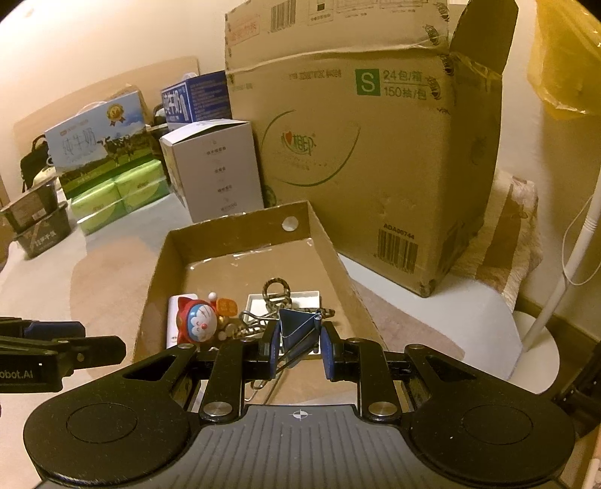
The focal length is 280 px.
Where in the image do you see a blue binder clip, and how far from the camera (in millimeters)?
(297, 327), 129 millimeters

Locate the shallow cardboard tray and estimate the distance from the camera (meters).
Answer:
(233, 230), 0.402 meters

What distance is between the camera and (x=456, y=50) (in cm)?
16.4

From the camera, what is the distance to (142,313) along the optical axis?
9.94 inches

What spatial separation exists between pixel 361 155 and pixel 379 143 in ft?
0.096

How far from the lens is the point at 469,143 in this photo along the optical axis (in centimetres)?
24.6

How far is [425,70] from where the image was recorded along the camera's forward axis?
18.3 cm

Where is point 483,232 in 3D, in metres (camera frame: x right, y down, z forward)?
(0.318, -0.047, 0.410)

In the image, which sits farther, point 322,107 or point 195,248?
point 195,248

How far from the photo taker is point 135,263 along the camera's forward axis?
1.441 ft

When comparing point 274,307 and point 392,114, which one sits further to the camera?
point 274,307

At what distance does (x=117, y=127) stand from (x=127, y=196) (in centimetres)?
18.8

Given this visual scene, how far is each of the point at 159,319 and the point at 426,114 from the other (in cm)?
34.2

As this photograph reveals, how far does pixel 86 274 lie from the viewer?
428 mm

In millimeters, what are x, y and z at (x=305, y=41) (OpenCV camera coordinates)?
(8, -255, 256)

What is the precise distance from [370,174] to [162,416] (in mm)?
295

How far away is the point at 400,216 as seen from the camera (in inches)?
11.40

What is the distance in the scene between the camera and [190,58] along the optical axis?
1451 millimetres

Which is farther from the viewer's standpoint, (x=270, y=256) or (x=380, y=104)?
(x=270, y=256)
